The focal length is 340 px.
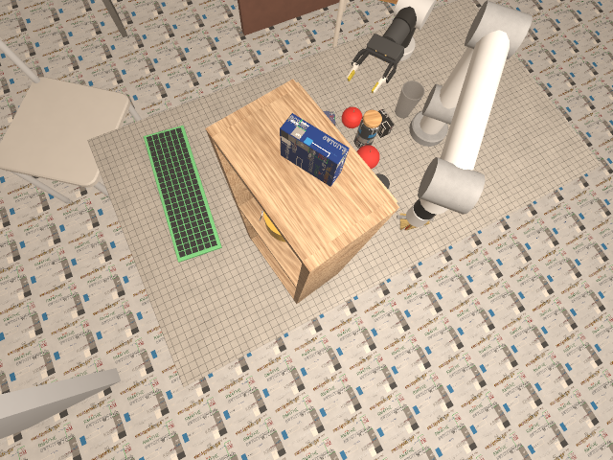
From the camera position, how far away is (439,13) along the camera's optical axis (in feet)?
4.34

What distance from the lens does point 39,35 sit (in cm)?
206.0

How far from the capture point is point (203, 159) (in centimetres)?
109.6

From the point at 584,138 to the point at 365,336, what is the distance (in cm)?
181.8

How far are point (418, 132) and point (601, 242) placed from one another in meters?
1.53

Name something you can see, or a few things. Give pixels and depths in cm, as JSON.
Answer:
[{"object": "cup", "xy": [406, 103], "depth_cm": 109.5}, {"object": "keyboard", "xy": [182, 194], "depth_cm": 104.4}, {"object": "box", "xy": [312, 149], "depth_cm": 40.6}, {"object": "jar", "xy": [368, 128], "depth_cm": 102.0}]

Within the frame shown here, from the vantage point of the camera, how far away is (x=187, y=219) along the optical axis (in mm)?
1019

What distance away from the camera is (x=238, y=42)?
6.986ft

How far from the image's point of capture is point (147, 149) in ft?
3.54

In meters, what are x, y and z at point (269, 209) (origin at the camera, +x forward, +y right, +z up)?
(0.450, -0.049, 0.027)

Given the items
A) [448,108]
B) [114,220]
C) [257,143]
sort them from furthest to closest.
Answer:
1. [114,220]
2. [448,108]
3. [257,143]

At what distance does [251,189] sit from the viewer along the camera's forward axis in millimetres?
457

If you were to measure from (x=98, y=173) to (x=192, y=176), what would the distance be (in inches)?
22.18

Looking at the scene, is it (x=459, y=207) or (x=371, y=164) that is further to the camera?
(x=371, y=164)

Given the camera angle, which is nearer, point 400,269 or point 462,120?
point 462,120

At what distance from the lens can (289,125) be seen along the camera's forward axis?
410 mm

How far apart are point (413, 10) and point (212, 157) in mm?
758

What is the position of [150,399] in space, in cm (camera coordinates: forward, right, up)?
(154.9, -70.7, -76.8)
